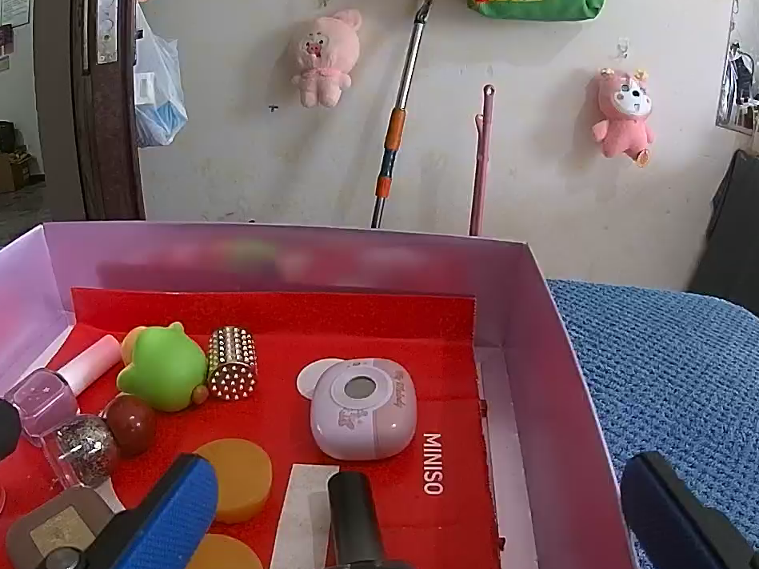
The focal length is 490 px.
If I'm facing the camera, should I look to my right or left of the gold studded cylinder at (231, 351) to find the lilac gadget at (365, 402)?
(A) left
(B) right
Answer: A
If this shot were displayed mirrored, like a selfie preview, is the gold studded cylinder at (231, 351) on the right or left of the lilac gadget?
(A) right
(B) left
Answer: A
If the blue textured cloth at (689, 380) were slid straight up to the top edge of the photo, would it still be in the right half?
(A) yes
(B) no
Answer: A
